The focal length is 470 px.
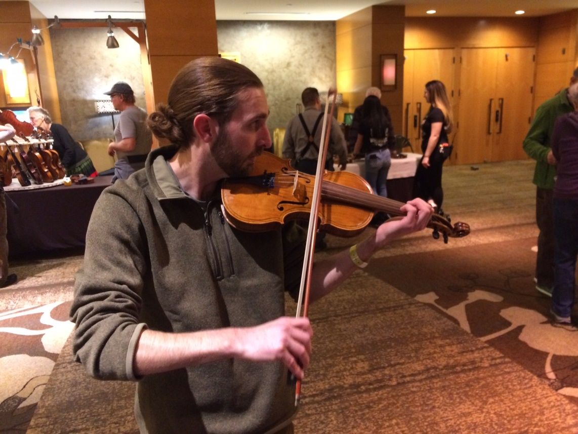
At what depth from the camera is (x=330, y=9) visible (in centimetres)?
714

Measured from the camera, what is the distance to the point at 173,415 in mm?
968

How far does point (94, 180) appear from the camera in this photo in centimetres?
450

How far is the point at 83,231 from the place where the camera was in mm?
4289

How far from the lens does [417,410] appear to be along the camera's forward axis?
2.12 meters

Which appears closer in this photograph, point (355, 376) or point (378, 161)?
point (355, 376)

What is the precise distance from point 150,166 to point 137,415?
1.86 feet

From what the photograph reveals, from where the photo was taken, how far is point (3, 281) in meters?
3.76

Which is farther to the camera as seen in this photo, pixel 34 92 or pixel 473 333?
pixel 34 92

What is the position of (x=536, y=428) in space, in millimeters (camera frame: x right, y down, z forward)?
(1037, 885, 1987)

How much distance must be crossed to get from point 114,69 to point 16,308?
16.7ft

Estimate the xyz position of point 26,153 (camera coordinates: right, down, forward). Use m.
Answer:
(-2.31, -0.56, 4.17)

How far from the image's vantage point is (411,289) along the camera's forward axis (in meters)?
3.39

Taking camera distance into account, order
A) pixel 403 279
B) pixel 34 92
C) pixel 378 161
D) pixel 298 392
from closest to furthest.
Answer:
1. pixel 298 392
2. pixel 403 279
3. pixel 378 161
4. pixel 34 92

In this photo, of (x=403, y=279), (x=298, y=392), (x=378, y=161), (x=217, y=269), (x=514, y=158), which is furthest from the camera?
(x=514, y=158)

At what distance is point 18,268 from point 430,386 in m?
3.62

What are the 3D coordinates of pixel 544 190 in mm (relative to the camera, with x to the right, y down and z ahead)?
(1650, -173, 3068)

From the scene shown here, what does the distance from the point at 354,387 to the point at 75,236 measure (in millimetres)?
3088

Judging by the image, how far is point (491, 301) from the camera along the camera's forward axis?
317 centimetres

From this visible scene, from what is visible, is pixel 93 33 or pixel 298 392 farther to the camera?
pixel 93 33

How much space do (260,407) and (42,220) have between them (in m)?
3.84

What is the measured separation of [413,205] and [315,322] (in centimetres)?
177

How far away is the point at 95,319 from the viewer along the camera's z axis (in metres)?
0.75
